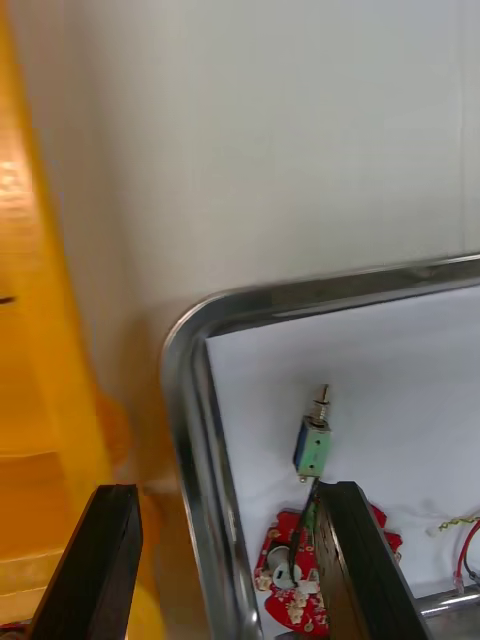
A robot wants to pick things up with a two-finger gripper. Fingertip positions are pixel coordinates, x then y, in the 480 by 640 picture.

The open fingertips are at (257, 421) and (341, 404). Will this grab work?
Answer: No

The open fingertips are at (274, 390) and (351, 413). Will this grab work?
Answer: No

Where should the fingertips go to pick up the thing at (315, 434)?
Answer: [[279, 434], [341, 441]]

